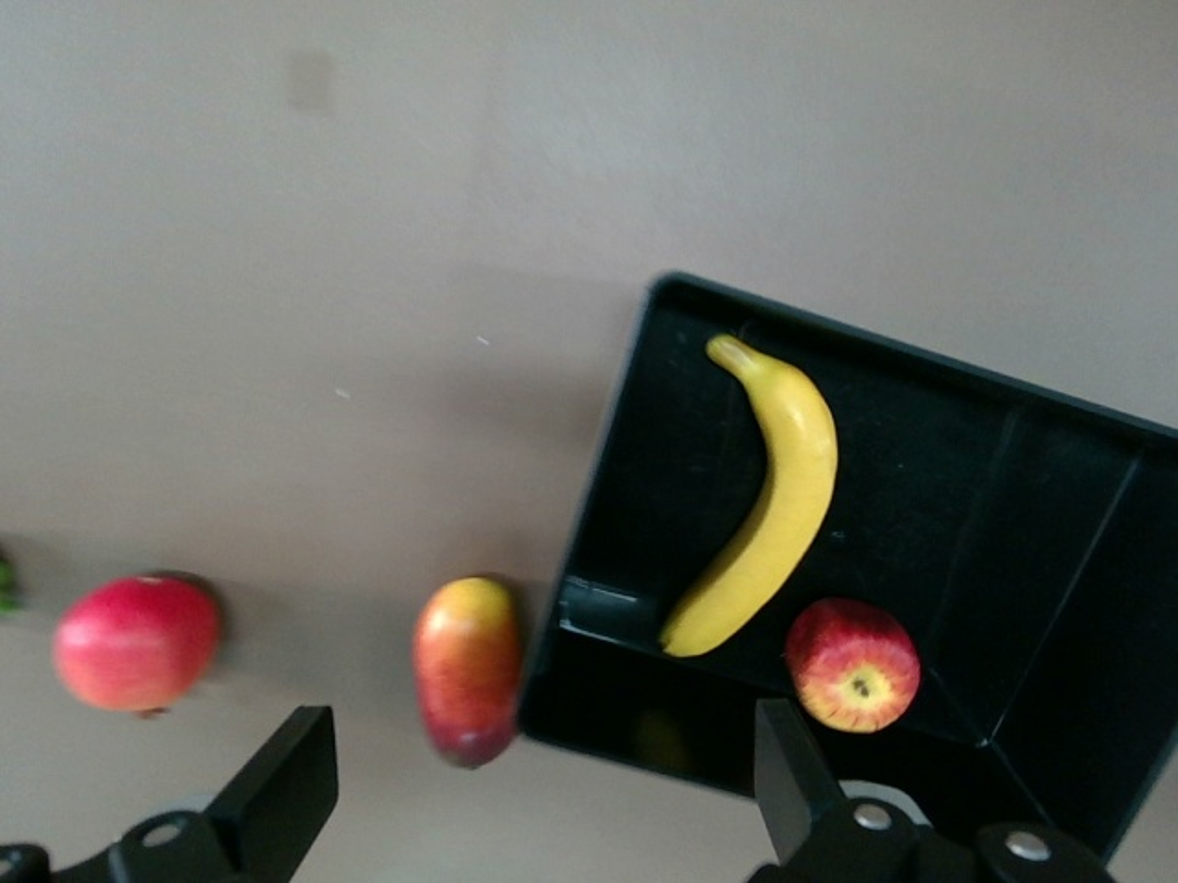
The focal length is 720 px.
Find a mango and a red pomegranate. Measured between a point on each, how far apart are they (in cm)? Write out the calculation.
Mango: at (470, 668), depth ≈ 40.5 cm
Red pomegranate: at (135, 641), depth ≈ 39.8 cm
Offset in the image plane ≈ 18.9 cm
Depth offset = 40.5 − 39.8 = 0.7 cm
Total distance = √(offset in the image plane² + depth offset²) = √(18.9² + 0.7²) = 18.9 cm
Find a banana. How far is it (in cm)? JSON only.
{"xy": [764, 499], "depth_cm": 40.1}
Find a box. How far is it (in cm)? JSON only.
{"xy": [976, 479], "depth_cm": 41.8}
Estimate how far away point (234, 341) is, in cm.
41.1
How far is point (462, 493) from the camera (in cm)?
43.1
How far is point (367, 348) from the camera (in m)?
0.410
